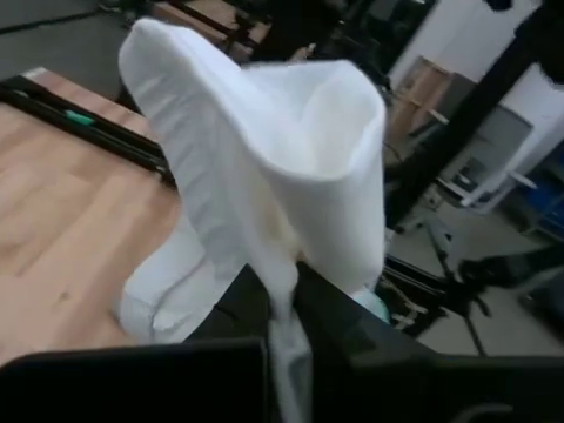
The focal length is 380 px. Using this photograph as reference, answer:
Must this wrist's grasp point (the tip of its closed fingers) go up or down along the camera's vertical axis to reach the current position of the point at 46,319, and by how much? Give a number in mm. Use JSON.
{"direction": "down", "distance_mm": 98}

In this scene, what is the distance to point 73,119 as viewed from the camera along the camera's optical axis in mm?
691

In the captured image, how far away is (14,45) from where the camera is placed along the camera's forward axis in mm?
2609

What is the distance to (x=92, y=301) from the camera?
0.44 metres

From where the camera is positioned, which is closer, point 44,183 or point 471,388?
point 471,388

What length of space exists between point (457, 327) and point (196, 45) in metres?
2.79

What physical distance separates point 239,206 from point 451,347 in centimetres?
255.9

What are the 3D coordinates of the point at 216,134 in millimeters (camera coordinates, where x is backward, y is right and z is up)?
(-116, -20, 24)

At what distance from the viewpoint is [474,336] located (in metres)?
2.52

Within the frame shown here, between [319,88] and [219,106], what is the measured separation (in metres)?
0.03

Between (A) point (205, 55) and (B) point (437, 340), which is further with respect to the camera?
(B) point (437, 340)

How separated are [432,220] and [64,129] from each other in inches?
133.62

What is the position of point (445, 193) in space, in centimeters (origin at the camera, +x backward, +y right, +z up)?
(-319.0, 132.3, 14.7)

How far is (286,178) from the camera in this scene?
0.11 meters

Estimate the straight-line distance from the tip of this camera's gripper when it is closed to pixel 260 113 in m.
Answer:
0.05

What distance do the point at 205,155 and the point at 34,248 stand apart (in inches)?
17.68

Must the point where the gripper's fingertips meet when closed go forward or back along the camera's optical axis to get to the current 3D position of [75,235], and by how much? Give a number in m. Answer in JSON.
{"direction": "forward", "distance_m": 0.393}

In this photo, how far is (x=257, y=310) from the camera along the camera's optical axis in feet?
0.24

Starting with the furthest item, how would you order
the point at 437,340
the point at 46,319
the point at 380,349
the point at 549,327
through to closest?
the point at 549,327
the point at 437,340
the point at 46,319
the point at 380,349

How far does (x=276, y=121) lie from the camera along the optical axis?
12.0 cm

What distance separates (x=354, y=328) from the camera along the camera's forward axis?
68 millimetres

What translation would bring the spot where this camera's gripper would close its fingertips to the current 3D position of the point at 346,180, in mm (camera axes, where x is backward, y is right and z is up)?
(0, 16, 29)

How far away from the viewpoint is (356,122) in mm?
121

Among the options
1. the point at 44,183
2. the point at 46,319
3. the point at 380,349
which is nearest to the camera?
the point at 380,349

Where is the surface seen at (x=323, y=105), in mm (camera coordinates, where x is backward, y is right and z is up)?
(-124, 13, 34)

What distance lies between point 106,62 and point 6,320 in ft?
10.74

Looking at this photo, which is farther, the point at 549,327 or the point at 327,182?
the point at 549,327
